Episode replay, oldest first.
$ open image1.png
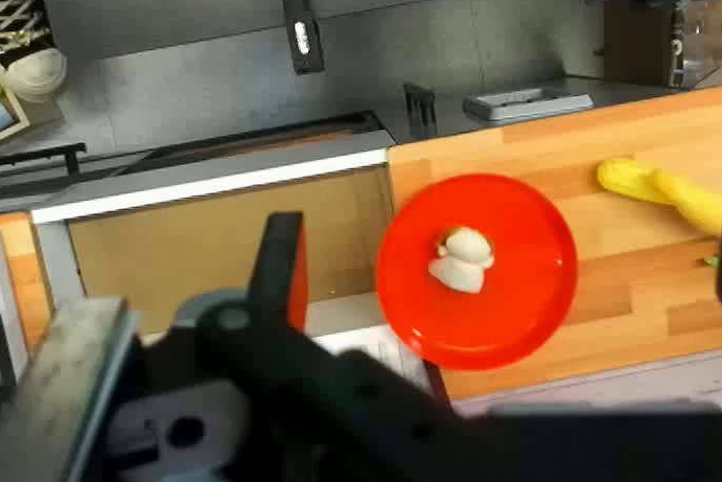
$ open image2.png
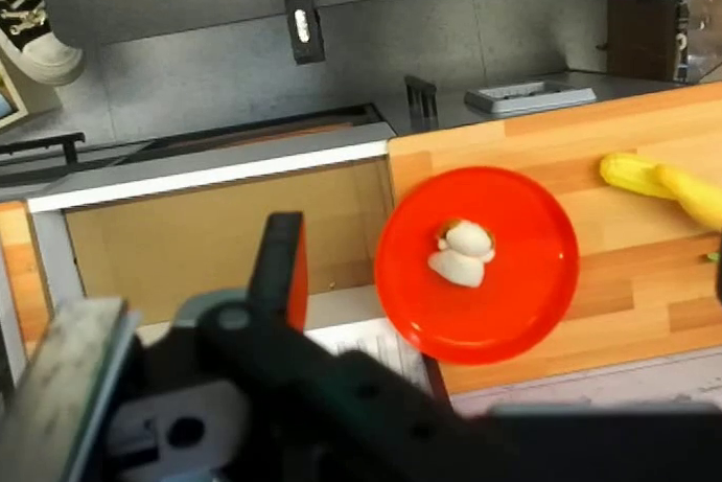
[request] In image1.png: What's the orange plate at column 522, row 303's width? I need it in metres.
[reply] 0.187
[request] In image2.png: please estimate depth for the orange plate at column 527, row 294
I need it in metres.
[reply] 0.714
